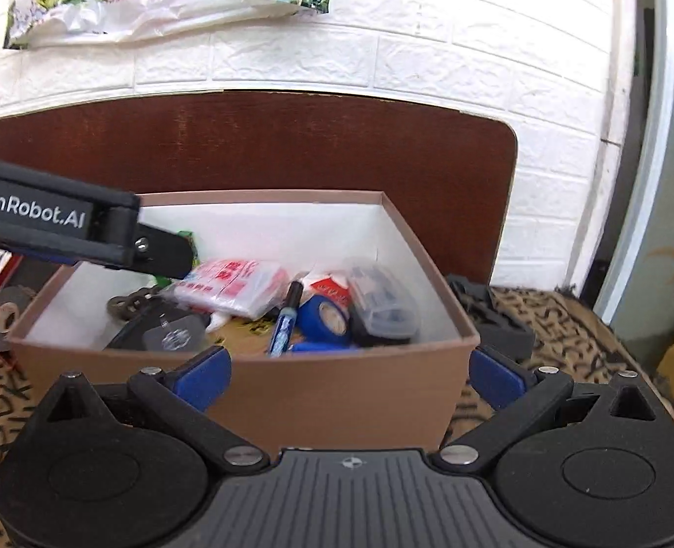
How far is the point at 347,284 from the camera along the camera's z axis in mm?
430

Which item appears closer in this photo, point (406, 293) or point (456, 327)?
point (456, 327)

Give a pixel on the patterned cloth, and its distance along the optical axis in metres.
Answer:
[588,335], 0.381 metres

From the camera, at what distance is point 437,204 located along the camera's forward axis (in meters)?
0.439

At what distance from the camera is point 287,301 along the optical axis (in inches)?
13.27

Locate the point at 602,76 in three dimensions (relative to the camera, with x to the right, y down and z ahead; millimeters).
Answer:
(430, -317, 416)

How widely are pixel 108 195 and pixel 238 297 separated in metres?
0.256

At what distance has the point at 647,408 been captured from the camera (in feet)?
0.196

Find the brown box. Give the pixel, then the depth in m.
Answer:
(244,384), 0.186 m

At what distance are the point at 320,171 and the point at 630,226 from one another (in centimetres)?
57.7

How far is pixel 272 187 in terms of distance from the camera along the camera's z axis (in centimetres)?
41.3

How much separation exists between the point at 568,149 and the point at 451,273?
282mm

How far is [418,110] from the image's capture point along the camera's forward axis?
388 millimetres

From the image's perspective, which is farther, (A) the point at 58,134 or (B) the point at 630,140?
(B) the point at 630,140

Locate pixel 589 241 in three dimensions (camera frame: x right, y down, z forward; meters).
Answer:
(0.441, -0.054, 0.533)

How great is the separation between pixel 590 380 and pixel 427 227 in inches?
10.67

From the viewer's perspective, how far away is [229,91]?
36.0 centimetres

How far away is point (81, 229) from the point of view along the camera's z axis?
0.076m

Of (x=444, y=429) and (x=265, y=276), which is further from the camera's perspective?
(x=265, y=276)
